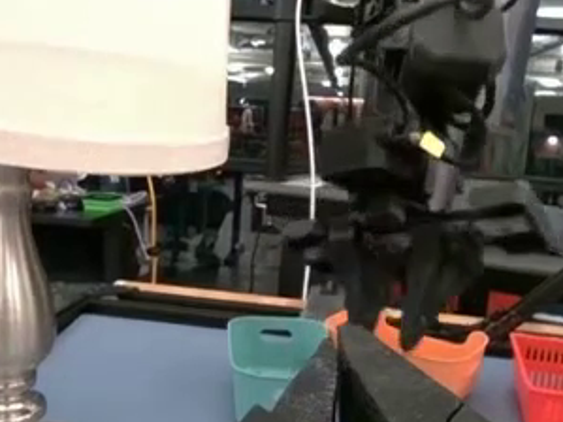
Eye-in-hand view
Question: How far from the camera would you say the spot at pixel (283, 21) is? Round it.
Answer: 125cm.

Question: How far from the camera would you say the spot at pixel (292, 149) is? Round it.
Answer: 129cm.

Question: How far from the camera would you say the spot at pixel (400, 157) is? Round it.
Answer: 39cm.

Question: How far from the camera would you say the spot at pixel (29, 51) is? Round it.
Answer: 25cm.

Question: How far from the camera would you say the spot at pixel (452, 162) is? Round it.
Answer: 42cm.

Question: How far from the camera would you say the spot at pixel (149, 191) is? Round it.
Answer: 249cm.

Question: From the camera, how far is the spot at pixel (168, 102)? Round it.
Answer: 29cm.

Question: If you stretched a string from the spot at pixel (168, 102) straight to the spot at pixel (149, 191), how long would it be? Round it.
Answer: 225cm.

